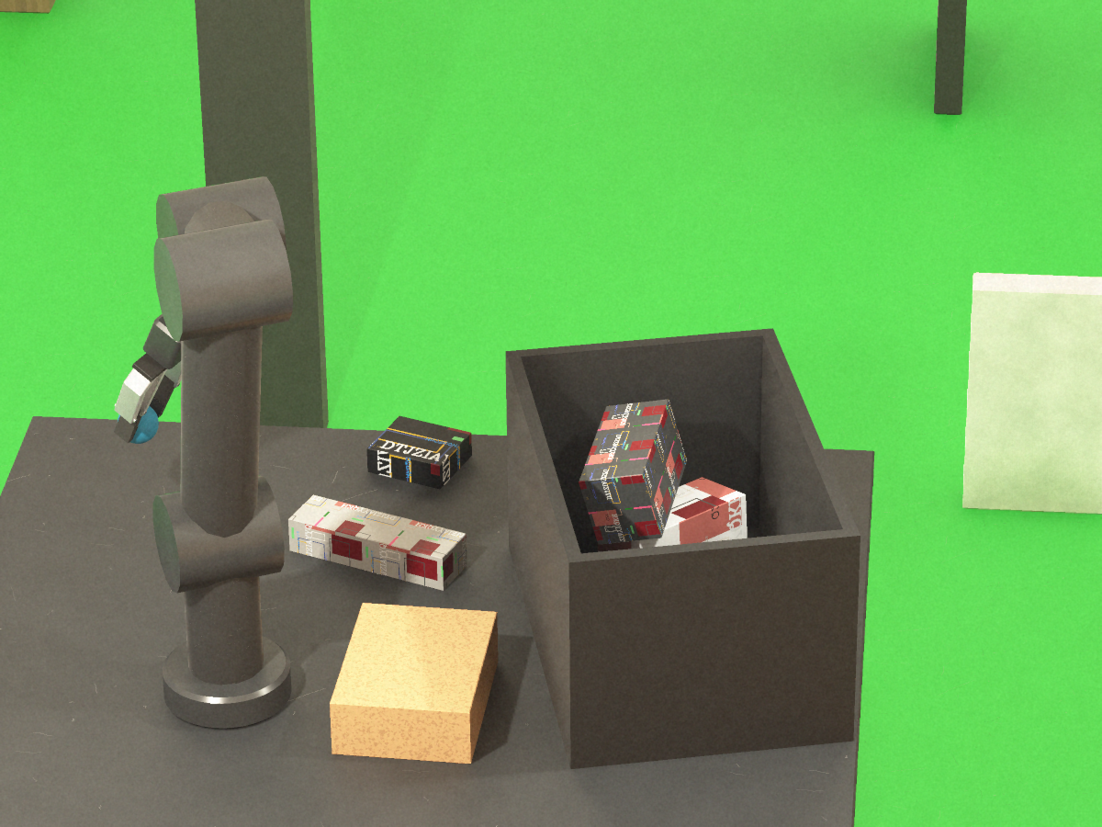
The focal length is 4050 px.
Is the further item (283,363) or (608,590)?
(283,363)

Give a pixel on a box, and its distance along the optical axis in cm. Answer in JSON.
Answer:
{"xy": [633, 471], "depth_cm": 372.5}

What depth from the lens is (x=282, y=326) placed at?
18.006 ft

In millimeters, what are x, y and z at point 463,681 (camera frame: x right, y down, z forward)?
(-79, 242, 3669)

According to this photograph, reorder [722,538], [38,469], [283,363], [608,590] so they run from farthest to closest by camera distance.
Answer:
1. [283,363]
2. [38,469]
3. [722,538]
4. [608,590]

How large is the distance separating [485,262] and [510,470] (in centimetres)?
212.9

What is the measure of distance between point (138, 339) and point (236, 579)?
7.239 feet

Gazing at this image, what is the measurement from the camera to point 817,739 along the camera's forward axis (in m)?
3.673

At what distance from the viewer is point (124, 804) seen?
142.01 inches

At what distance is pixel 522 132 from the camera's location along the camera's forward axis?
20.953 feet

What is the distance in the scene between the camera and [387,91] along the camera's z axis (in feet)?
21.391

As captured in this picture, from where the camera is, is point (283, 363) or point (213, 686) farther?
point (283, 363)

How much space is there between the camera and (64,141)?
20.923 feet

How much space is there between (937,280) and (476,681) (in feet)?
7.908

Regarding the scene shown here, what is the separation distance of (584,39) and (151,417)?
9.467 ft

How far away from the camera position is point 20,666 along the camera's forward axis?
3.798 meters

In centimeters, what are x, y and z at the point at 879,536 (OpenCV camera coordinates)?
(43.3, 16.2, 534.7)

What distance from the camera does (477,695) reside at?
3667mm
